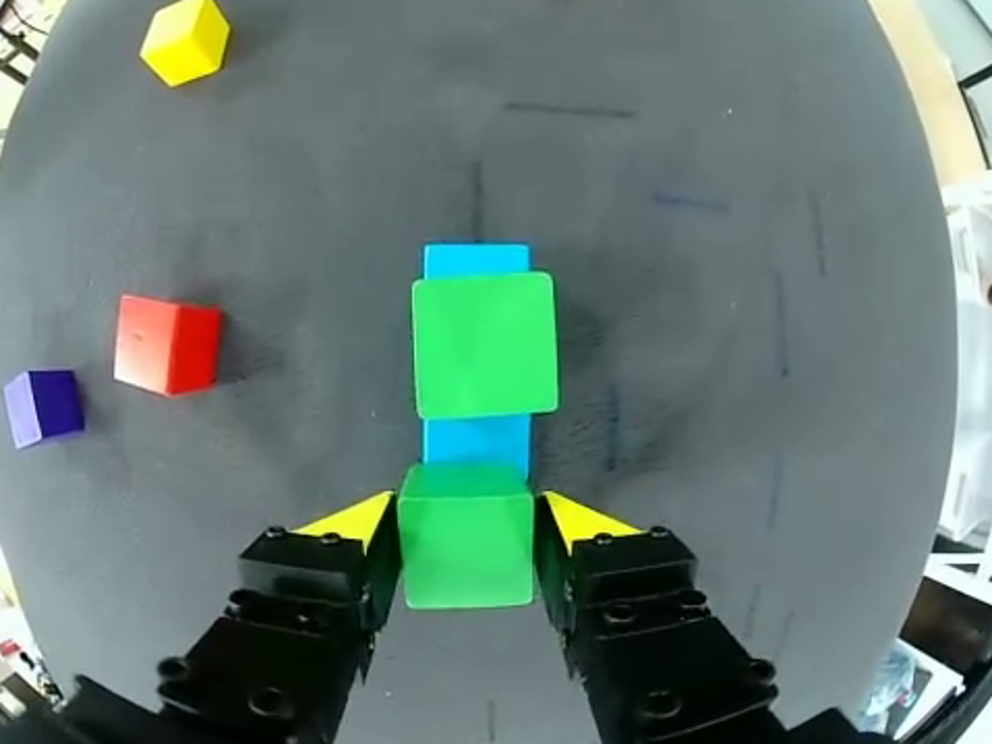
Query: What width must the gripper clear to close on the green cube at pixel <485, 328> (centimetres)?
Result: roughly 2.9cm
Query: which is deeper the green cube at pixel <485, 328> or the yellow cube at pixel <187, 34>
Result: the yellow cube
